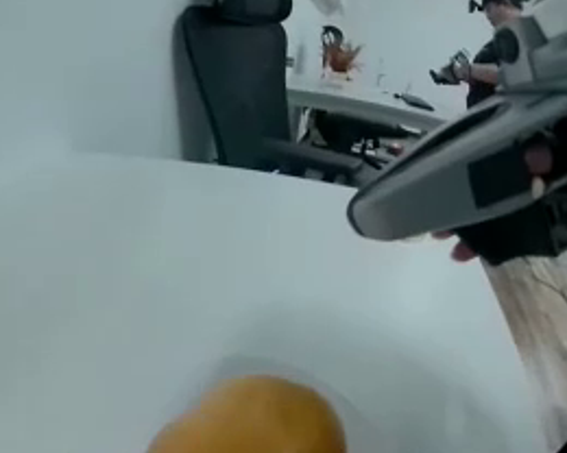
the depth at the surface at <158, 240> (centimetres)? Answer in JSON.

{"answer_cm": 29.5}

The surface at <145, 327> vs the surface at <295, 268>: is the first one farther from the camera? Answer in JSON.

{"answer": false}

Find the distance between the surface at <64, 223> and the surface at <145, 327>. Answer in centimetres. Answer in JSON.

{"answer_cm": 18.4}

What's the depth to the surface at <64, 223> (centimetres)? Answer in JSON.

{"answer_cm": 30.6}

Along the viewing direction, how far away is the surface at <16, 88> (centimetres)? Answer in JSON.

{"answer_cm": 37.3}

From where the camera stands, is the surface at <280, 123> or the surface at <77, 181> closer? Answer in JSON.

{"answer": "surface at <77, 181>"}

